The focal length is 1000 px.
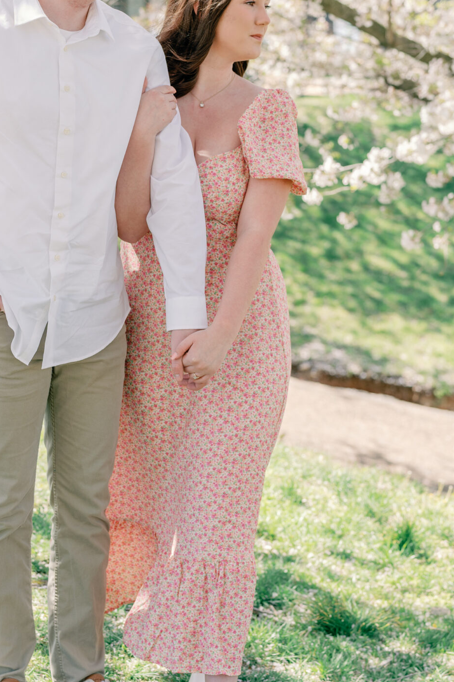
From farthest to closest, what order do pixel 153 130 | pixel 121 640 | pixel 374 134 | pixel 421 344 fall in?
pixel 374 134 → pixel 421 344 → pixel 121 640 → pixel 153 130

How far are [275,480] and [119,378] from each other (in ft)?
6.55

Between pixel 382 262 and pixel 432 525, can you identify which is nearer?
pixel 432 525

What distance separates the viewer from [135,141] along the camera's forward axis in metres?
2.36

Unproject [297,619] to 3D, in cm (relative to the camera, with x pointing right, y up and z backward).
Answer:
(22, -88, -326)

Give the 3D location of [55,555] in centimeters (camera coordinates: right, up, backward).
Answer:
(-44, -55, -261)

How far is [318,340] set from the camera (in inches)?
340

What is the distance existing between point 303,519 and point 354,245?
6.47 metres

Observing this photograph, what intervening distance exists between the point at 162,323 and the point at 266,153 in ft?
1.67

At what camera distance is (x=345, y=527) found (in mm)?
3978

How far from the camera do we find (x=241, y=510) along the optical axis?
2.53 meters

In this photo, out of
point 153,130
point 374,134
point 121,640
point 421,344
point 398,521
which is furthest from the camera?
point 374,134

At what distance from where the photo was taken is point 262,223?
2.47 m

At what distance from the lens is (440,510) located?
4.39 metres

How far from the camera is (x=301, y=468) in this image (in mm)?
4637

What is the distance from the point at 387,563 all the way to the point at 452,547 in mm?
406

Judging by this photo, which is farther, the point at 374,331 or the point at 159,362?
the point at 374,331

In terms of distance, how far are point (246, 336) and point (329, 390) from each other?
4.36m

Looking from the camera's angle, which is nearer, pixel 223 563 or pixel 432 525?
pixel 223 563

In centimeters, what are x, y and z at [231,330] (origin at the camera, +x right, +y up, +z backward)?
(1, 3, -241)

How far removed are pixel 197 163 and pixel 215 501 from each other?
2.78 feet

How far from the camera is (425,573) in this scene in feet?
12.2

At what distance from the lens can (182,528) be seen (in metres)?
2.53
